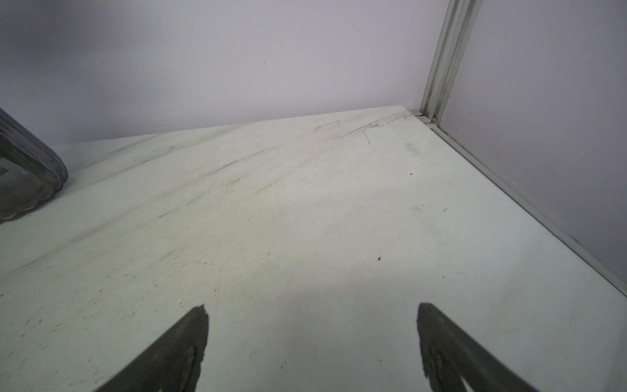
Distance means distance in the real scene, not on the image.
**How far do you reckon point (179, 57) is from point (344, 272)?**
Close to 37.2 cm.

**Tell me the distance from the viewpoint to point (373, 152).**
The depth is 31.3 cm.

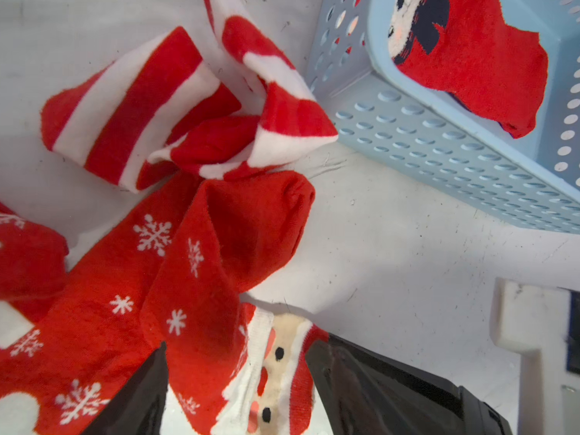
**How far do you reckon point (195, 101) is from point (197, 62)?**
Close to 1.7 cm.

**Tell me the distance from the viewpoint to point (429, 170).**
The depth is 19.7 cm.

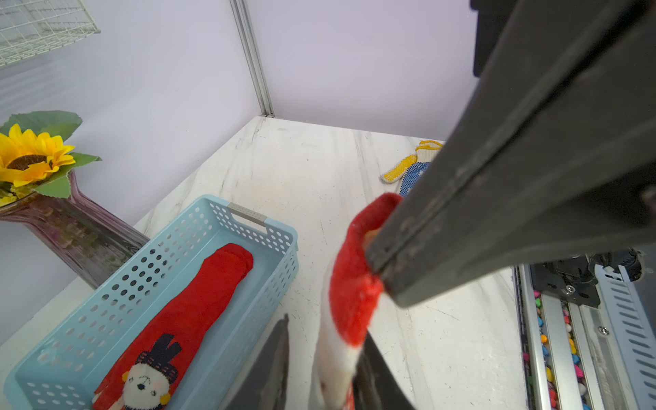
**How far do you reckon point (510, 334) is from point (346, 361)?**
Close to 35.4 cm.

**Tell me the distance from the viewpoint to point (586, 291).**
The depth is 31.7 cm.

